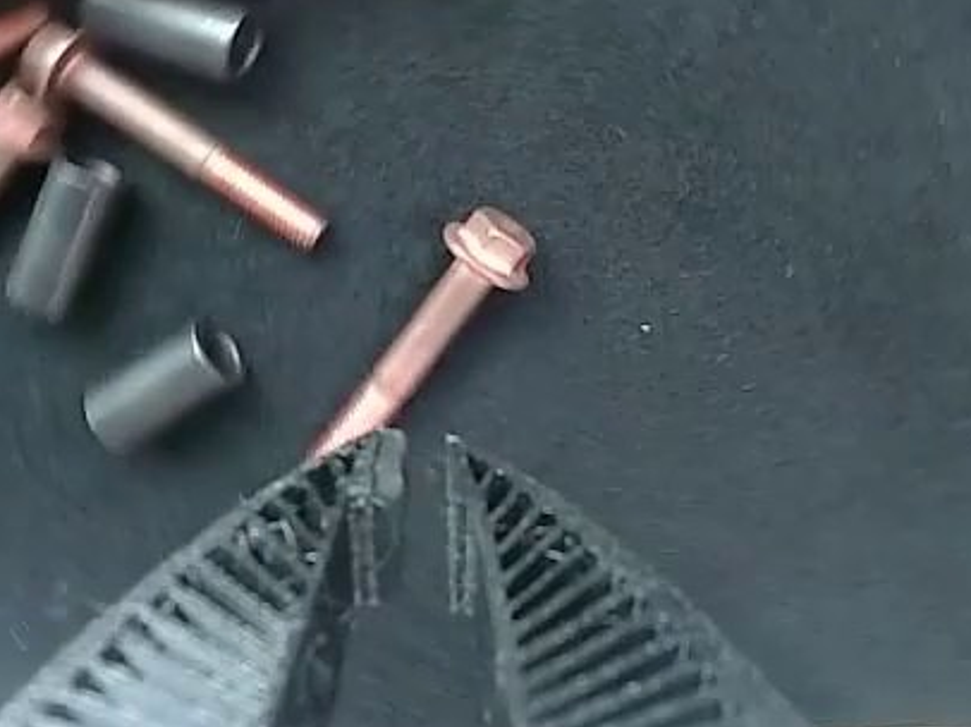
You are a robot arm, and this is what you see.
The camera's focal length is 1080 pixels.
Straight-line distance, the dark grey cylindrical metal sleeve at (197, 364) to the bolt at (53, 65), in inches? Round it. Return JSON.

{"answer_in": 3}

